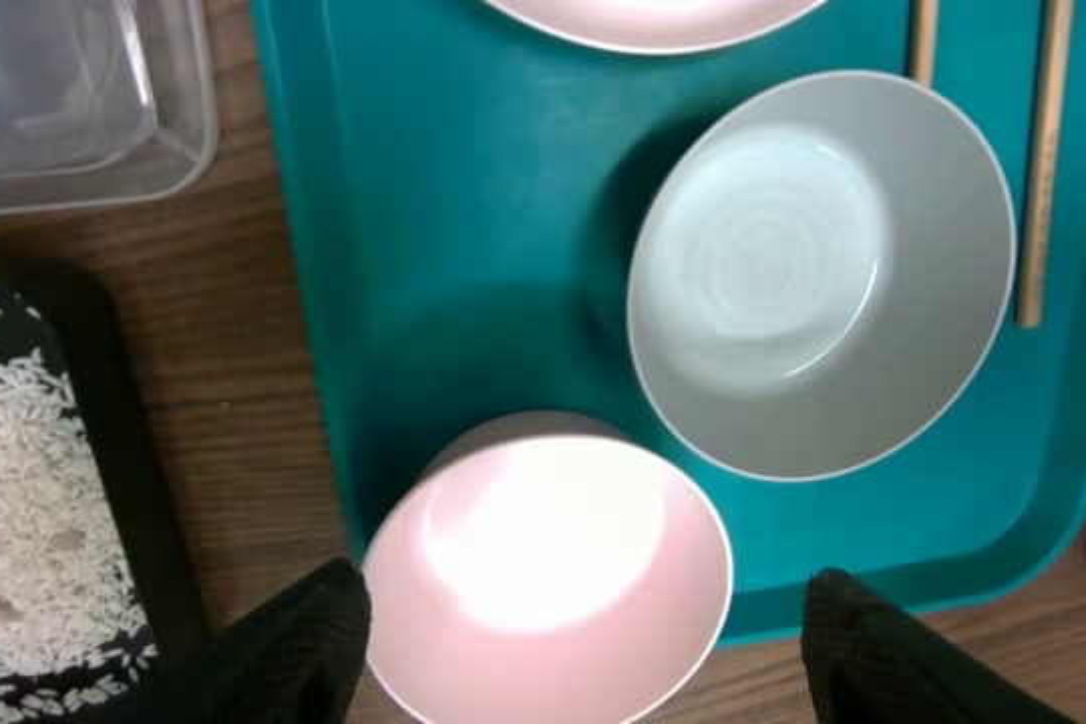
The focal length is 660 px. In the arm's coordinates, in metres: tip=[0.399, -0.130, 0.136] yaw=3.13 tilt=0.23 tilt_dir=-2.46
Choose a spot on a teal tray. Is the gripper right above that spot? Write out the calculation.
Teal tray: pixel (481, 139)
Where the gripper would land: (514, 340)
Error right in the image ≈ -0.009 m
Error up in the image ≈ 0.066 m
Image right, in the arm's axes = (cos(yaw), sin(yaw)) = (cos(3.13), sin(3.13)) = (-1.000, 0.012)
Image up, in the arm's axes = (-sin(yaw), cos(yaw)) = (-0.012, -1.000)
Move = error right · image right + error up · image up = -0.009 · (-1.000, 0.012) + 0.066 · (-0.012, -1.000) = (0.008, -0.066) m
Target = tip + move = (0.399, -0.130) + (0.008, -0.066) = (0.407, -0.196) m
Distance to move = √(0.008² + (-0.066)²) = 0.066 m
Lined up (within 0.02 m)? 0.066 ≥ 0.02, so no
